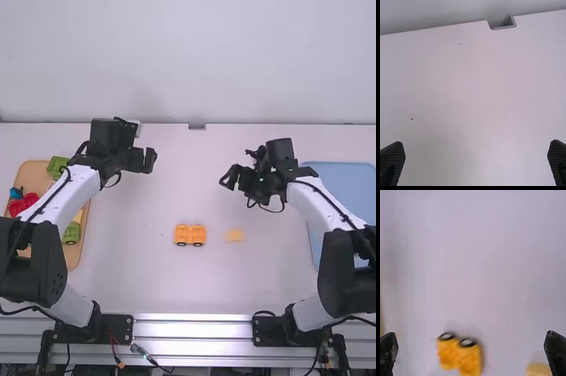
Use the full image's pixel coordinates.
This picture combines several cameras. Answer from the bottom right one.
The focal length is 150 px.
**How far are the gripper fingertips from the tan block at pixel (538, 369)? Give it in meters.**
0.150 m

